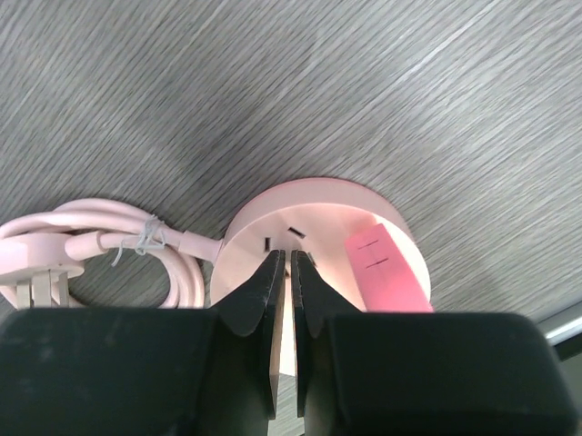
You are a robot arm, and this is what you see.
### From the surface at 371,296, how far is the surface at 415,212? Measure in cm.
7.1 cm.

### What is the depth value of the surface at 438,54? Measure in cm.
14.2 cm.

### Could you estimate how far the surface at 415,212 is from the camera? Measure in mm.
173 mm.

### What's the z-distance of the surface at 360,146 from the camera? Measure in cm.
15.9 cm.

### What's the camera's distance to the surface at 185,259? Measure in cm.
18.1 cm.

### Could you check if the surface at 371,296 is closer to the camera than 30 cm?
Yes.

